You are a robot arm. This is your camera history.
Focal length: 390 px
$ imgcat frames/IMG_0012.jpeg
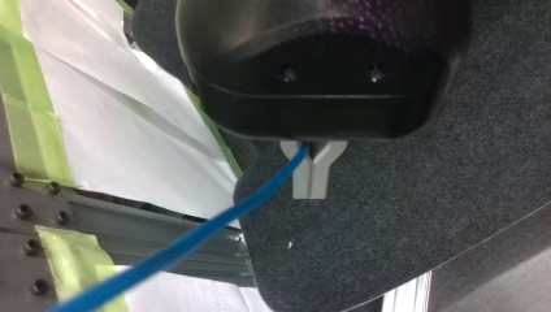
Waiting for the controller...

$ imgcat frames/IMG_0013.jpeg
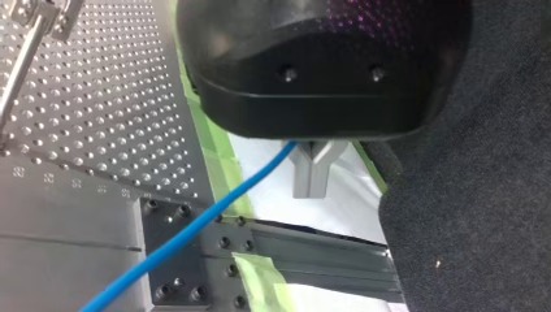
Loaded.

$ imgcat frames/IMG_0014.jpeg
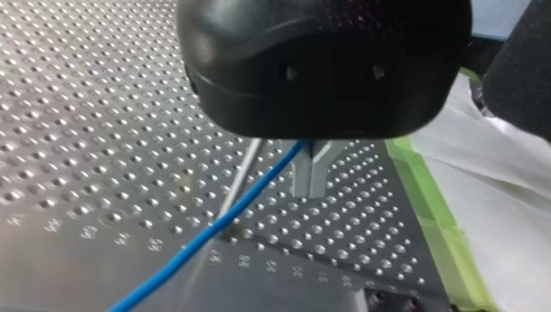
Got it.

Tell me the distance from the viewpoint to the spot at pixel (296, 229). 0.312 metres.
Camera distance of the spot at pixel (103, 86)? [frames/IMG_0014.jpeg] 0.352 metres.
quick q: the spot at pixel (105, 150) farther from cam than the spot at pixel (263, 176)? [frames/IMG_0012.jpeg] No.
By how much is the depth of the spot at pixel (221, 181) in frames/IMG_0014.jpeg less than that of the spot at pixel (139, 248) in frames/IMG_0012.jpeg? 0.051 metres.
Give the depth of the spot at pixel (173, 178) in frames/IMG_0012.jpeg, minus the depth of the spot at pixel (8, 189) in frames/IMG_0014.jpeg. 0.266 metres.
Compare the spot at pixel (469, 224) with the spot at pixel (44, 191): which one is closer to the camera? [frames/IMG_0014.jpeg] The spot at pixel (44, 191).
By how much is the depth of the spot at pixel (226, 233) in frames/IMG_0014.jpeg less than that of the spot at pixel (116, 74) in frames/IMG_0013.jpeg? 0.161 metres.
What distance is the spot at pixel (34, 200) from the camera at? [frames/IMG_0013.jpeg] 0.281 metres.
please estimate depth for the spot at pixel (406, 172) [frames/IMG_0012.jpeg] 0.517 metres.
